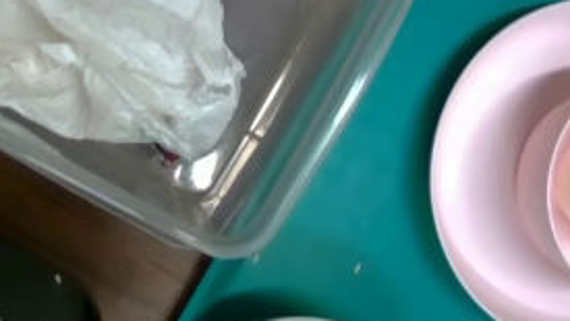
I'd like the distance from the camera to the spot at pixel x=73, y=245. Measure in cm. Round it. Digits only. 34
I'd like the distance from the camera to the spot at pixel x=44, y=317. Measure in cm. Round it. Digits only. 33
I'd like the distance from the camera to the spot at pixel x=154, y=38. Measure in cm. Round it. Digits only. 28
I'd like the distance from the camera to the spot at pixel x=546, y=224. Measure in cm. Round it. Digits only. 35
I'd like the distance from the camera to the spot at pixel x=243, y=160. Measure in cm. Round it. Digits only. 35
I'd like the distance from the camera to the spot at pixel x=502, y=150. Measure in cm. Round it. Digits only. 38
